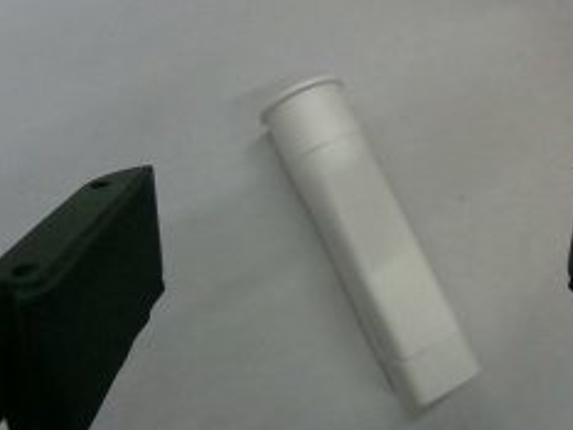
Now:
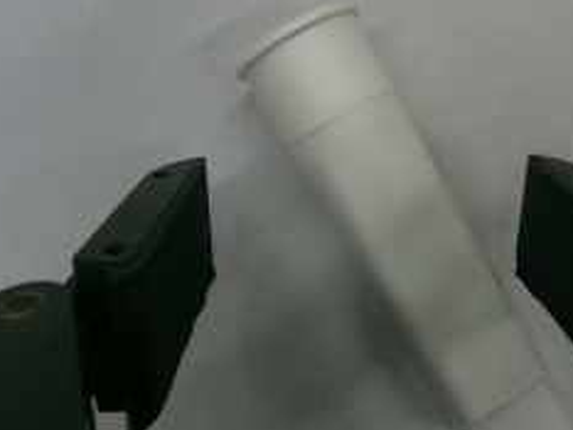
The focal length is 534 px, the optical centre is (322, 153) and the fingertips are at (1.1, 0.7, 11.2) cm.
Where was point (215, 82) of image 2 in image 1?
[238, 127]
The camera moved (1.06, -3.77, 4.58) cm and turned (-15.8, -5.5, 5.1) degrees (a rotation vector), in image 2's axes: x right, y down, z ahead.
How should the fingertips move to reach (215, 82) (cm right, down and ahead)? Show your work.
In image 1: (238, 127)
Lens distortion: small
Corrected for the turn = (238, 127) rotated by (15.8, 5.5, -5.1) degrees = (278, -20)
Parallax in y = -20 − 82 = -102 px
Pixels from centre = -20 − 153 = -173 px
Depth = (focal length × move down − pixels from centre × move ahead) / parallax = (534 × (-3.77) − (-173) × 4.58) / (-102) = (-2013.18 − (-792.34)) / (-102) = -1220.84 / (-102) = 12.0 cm
Right of the camera = (x − centre x) × depth / focal length = (215 − 322) × 12.0 / 534 = -2.4 cm
Down from the camera = (y − centre y) × depth / focal length = (82 − 153) × 12.0 / 534 = -1.6 cm
From the fingertips = (right, down, depth) − fingertips = (-2.4, -1.6, 12.0) − (1.1, 0.7, 11.2) = (-3.5, -2.3, 0.8) cm
Would the fingertips close on that exact spot? no
